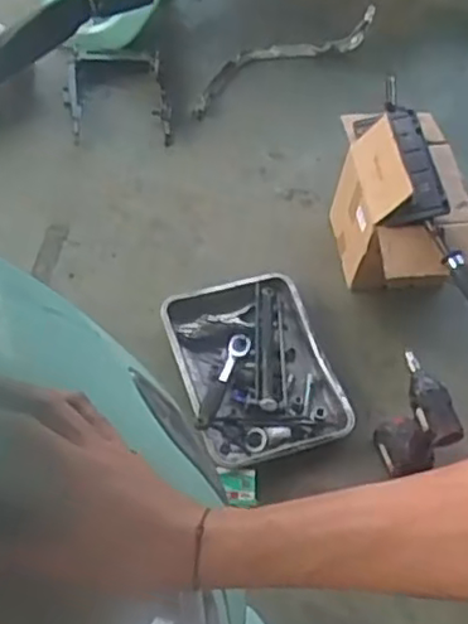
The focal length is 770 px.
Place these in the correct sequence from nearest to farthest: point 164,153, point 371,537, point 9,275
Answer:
point 371,537, point 9,275, point 164,153

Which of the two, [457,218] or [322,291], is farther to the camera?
[322,291]

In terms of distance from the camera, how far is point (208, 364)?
1.61 metres

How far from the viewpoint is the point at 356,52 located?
2.34 metres

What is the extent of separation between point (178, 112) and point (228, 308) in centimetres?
69.8

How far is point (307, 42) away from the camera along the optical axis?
233.8cm

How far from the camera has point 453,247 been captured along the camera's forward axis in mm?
1548

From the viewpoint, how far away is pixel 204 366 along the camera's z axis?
63.16 inches

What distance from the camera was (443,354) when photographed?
1.72 meters

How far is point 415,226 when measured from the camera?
1566 millimetres

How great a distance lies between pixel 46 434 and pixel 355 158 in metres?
1.32

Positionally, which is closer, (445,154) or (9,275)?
(9,275)

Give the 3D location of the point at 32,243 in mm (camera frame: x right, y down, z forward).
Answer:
(-498, -168, 1888)

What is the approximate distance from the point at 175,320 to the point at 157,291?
15.1 cm

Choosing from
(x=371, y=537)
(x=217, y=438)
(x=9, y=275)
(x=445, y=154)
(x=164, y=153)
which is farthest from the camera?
(x=164, y=153)

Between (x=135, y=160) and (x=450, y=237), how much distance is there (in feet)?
2.90

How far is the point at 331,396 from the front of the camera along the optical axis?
5.166 ft

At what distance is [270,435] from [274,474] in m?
0.08

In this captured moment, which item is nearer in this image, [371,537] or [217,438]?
[371,537]

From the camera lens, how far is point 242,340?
5.371 ft

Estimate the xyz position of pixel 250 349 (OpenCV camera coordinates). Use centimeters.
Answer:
(3.5, 8.0, 163.0)

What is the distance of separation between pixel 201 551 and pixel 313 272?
143.5cm

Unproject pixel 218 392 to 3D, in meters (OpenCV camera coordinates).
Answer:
(-0.031, 0.165, 1.567)
